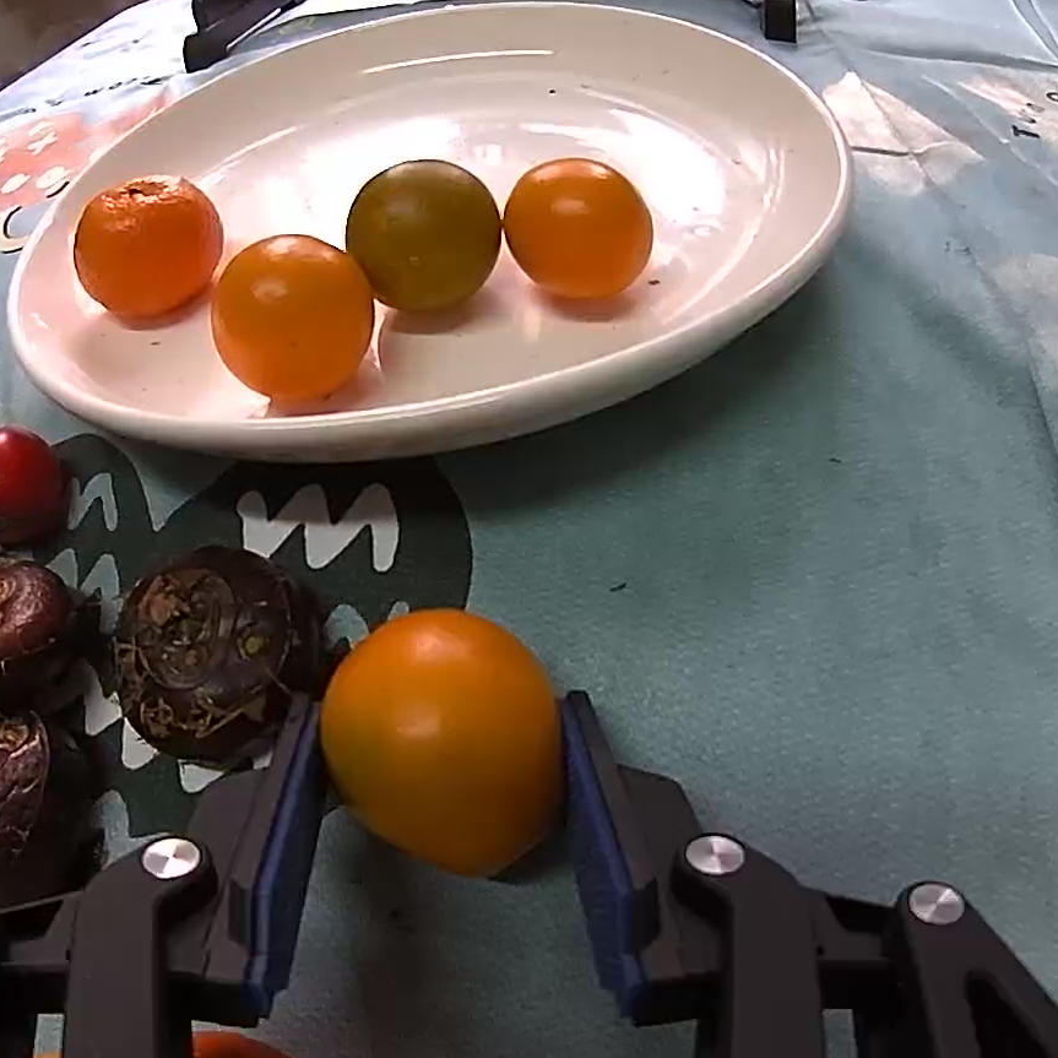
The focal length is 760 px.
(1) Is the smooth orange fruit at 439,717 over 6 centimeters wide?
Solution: no
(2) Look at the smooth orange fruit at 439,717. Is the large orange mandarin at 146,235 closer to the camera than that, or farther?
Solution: farther
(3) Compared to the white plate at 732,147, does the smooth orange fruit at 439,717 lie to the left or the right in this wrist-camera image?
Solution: left
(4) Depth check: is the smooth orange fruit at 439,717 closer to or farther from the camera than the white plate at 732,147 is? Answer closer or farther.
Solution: closer
